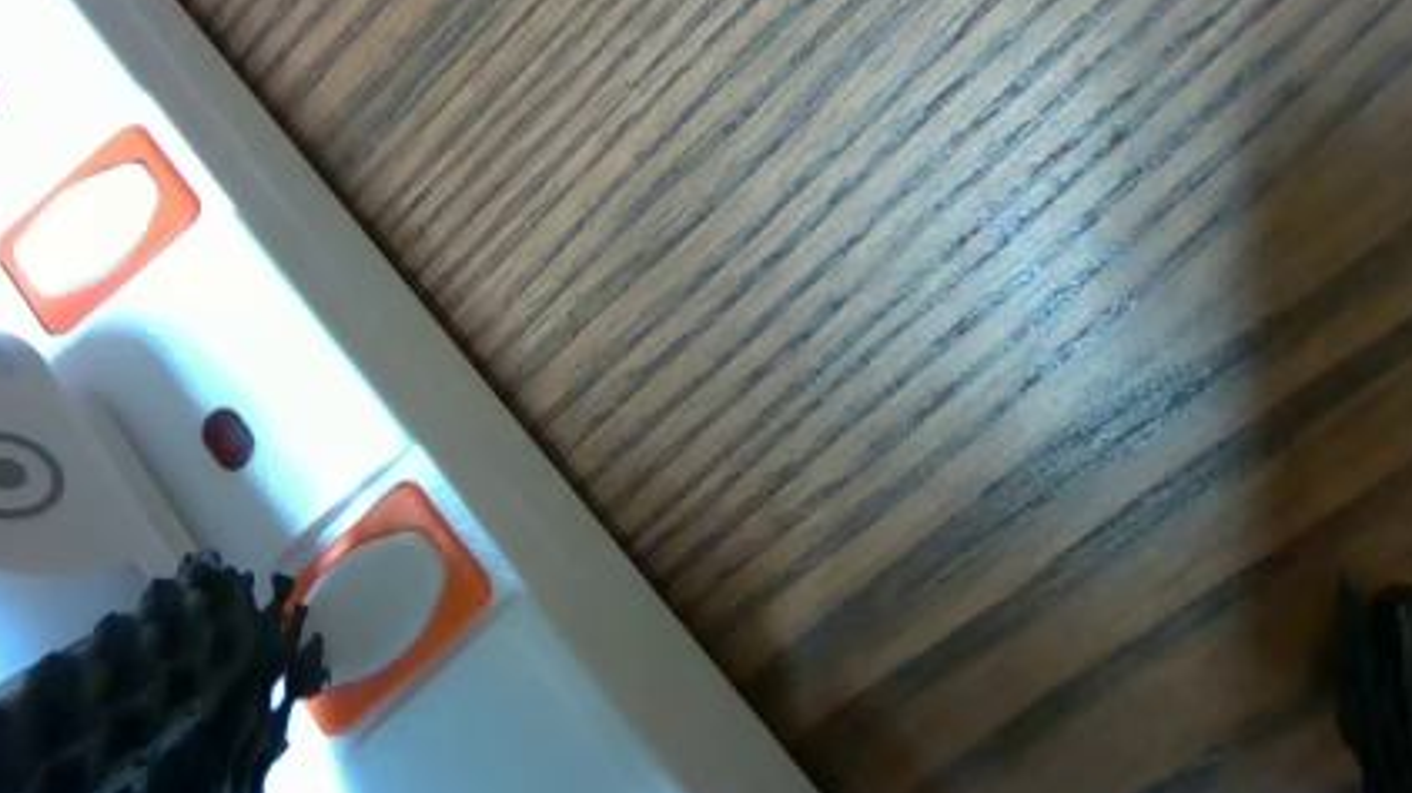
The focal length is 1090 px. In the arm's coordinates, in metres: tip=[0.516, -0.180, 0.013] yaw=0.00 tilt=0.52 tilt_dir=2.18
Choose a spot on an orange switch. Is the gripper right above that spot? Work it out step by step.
Orange switch: at (376, 597)
Going straight down, the gripper lands at: (893, 569)
Gap right in the picture ≈ -0.049 m
Gap up in the picture ≈ -0.002 m
Picture right, in the arm's axes = (cos(yaw), sin(yaw)) = (cos(0.00), sin(0.00)) = (1.000, 0.000)
Picture up, in the arm's axes = (-sin(yaw), cos(yaw)) = (0.000, 1.000)
Move = gap right * picture right + gap up * picture up = -0.049 * (1.000, 0.000) + (-0.002) * (0.000, 1.000) = (-0.049, -0.002) m
New position = tip + move = (0.516, -0.180) + (-0.049, -0.002) = (0.467, -0.182) m
Length of the move = sqrt((-0.049)^2 + (-0.002)^2) = 0.049 m
Lined up (within 0.02 m)? 0.049 >= 0.02, so no
